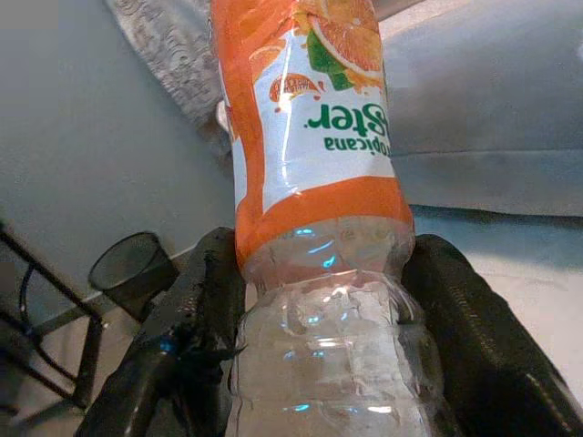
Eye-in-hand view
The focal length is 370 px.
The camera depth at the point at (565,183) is 21.9 centimetres.
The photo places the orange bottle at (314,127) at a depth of 7.9 centimetres.
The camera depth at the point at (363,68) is 9.0 centimetres.
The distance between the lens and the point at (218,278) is 7.8 centimetres.
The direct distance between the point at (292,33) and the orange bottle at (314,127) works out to 2.4 centimetres.
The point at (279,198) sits 7.5 centimetres from the camera.
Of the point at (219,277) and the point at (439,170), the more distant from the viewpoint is the point at (439,170).
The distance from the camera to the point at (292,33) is 8.4 centimetres.
